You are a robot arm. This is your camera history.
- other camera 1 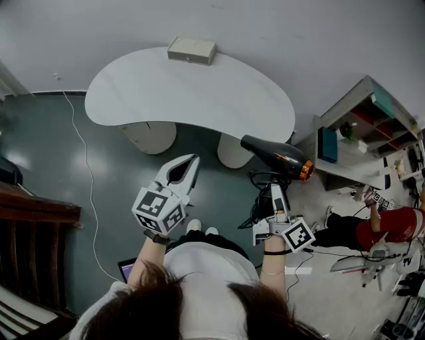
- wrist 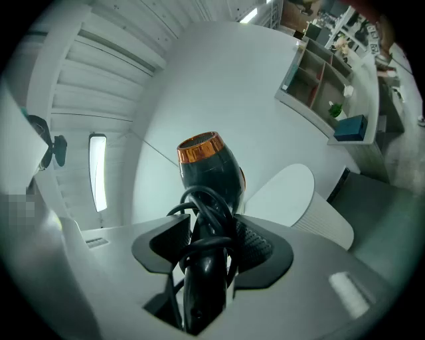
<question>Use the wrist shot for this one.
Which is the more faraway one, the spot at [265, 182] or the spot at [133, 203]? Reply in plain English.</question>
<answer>the spot at [133, 203]</answer>
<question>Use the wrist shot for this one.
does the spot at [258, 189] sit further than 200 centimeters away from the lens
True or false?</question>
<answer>false</answer>
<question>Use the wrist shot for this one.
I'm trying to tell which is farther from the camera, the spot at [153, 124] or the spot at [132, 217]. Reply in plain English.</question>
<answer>It would be the spot at [132, 217].</answer>
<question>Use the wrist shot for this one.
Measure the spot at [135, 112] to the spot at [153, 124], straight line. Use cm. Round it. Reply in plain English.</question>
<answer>Close to 51 centimeters.</answer>
